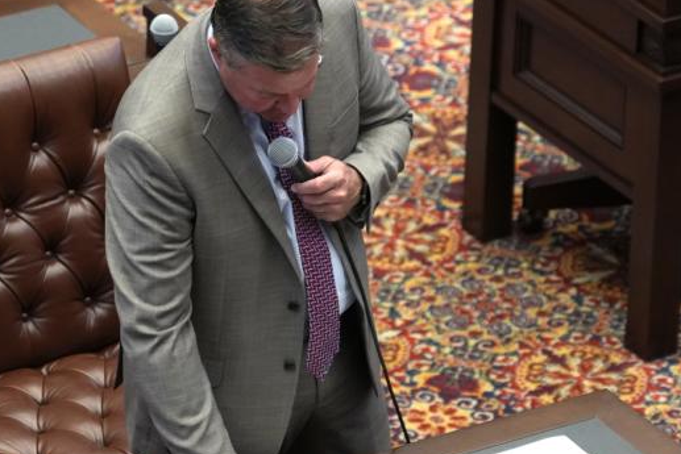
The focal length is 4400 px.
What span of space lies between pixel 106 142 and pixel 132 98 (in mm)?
2465

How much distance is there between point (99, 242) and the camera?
1001cm

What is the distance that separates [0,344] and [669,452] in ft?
7.36

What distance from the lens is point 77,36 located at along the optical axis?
10775 millimetres

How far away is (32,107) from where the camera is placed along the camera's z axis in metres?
9.80

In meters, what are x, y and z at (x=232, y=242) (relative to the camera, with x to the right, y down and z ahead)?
(-0.19, 0.03, 7.59)

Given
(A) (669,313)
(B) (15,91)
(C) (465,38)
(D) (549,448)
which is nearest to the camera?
(D) (549,448)

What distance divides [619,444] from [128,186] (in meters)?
1.20

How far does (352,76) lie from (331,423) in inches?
33.2

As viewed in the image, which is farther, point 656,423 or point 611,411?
point 656,423

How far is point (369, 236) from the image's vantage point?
507 inches

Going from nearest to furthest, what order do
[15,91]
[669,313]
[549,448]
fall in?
1. [549,448]
2. [15,91]
3. [669,313]

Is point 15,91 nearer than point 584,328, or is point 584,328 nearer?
point 15,91

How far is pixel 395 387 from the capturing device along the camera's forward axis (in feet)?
38.0

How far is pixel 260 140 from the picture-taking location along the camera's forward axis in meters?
7.56

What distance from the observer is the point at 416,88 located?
14239mm

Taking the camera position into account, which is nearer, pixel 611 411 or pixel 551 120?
pixel 611 411

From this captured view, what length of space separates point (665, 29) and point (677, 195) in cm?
69

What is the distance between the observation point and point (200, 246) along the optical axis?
7.59m

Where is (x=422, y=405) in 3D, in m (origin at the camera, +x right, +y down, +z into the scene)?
(0.21, 0.47, 11.44)

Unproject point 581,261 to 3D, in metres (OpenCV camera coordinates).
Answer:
(0.69, 0.10, 12.69)

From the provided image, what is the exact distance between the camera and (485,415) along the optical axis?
1137 centimetres

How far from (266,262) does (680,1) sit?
3321mm
